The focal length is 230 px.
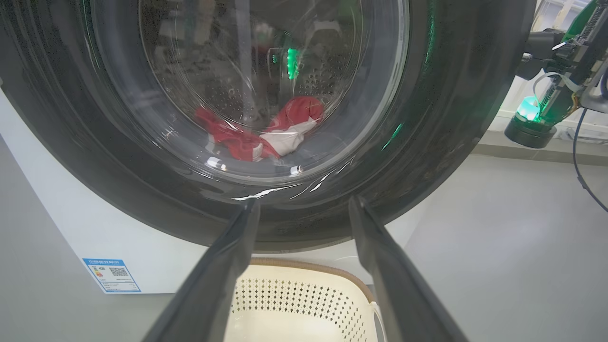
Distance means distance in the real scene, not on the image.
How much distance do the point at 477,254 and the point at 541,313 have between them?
0.18m

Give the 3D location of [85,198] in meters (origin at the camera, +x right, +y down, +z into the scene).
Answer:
(-0.297, 0.045, 0.302)

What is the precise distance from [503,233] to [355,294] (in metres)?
0.68

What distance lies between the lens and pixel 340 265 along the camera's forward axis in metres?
0.45

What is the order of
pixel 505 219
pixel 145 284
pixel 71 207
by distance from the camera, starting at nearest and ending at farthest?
pixel 71 207 → pixel 145 284 → pixel 505 219

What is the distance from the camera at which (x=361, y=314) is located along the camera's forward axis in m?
0.39

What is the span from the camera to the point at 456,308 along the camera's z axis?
19.98 inches

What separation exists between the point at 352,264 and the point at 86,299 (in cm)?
53.6

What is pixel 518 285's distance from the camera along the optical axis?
58.0 cm

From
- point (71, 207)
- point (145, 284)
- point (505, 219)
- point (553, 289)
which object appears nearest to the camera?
point (71, 207)

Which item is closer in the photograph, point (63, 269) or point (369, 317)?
point (369, 317)

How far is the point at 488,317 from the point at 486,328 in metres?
0.03

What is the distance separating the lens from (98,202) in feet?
1.01

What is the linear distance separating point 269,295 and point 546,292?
71.8cm

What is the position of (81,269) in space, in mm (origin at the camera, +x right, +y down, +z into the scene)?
(-491, 229, 484)

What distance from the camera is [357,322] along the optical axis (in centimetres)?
39.8

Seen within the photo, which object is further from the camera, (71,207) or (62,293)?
(62,293)

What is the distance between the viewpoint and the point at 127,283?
1.370 ft

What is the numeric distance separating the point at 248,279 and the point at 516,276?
714 millimetres

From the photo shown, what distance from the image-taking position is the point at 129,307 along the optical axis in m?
0.44

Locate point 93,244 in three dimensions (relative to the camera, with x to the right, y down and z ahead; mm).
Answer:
(-332, 124, 351)

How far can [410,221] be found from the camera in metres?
0.41

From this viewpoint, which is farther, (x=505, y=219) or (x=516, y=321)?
(x=505, y=219)
